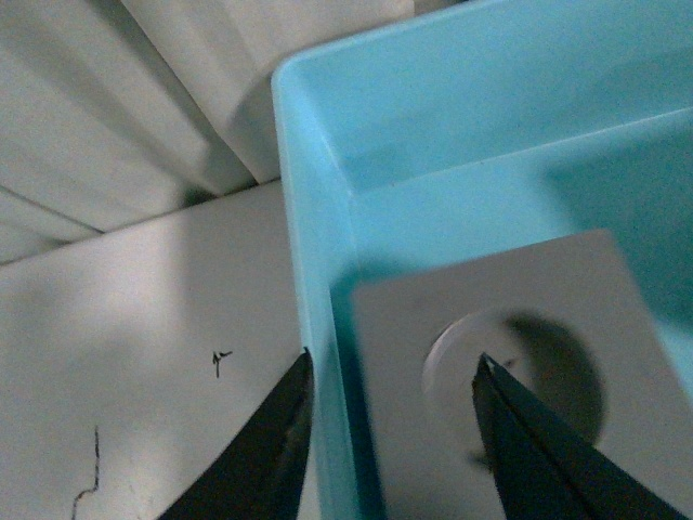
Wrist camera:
Operator: Compute the depth of the box wall near 315,314 in camera coordinates.
Robot: 14.0cm
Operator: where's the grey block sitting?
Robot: Inside the light blue bin
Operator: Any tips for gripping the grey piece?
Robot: Grip opposite sides, clear of walls
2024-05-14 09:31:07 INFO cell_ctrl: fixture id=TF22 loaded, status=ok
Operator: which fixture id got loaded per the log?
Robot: TF22
Operator: Compute the depth of the spot at 140,397 in camera coordinates.
Robot: 25.1cm
Operator: Length of the straight line joining the cube near 541,326 and the spot at 367,67?
Robot: 13.2cm
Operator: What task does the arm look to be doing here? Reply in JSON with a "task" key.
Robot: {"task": "picking up or placing a grey block with a round recess in a blue bin"}
Operator: Please tell me the depth of the cube near 541,326 as seen from the camera.
Robot: 14.0cm
